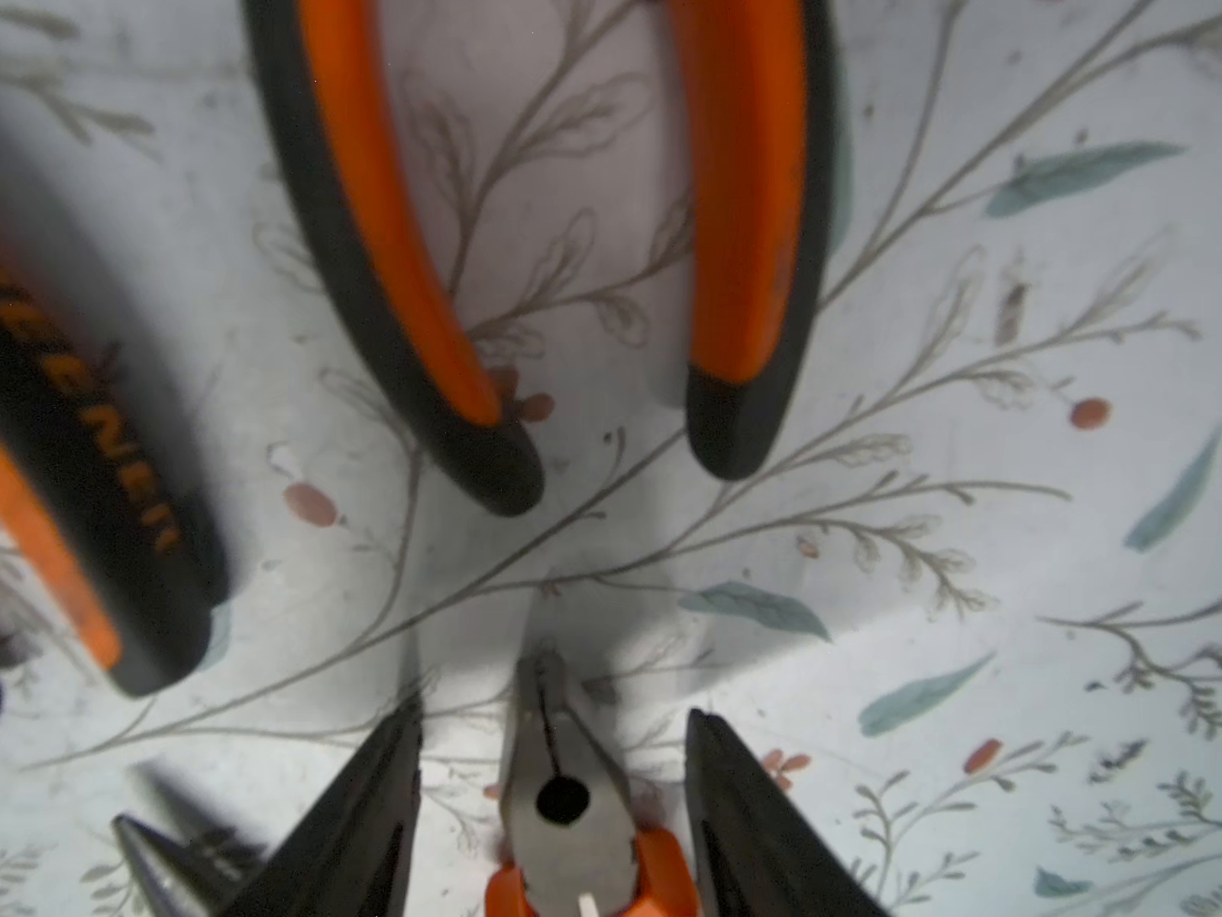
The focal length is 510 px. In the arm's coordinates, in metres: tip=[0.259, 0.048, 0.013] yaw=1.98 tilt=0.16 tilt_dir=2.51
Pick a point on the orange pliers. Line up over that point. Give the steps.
Orange pliers: pixel (751, 46)
Going straight down, the gripper lands at: (562, 742)
Gap right in the picture ≈ 0.015 m
Gap up in the picture ≈ 0.098 m
Picture right, in the arm's axes = (cos(yaw), sin(yaw)) = (cos(1.98), sin(1.98)) = (-0.398, 0.917)
Picture up, in the arm's axes = (-sin(yaw), cos(yaw)) = (-0.917, -0.398)
Move = gap right × picture right + gap up × picture up = 0.015 × (-0.398, 0.917) + 0.098 × (-0.917, -0.398) = (-0.096, -0.025) m
New position = tip + move = (0.259, 0.048) + (-0.096, -0.025) = (0.163, 0.023) m
Distance to move = √((-0.096)² + (-0.025)²) = 0.099 m
Lined up before moving (within 0.02 m)? 0.099 ≥ 0.02, so no
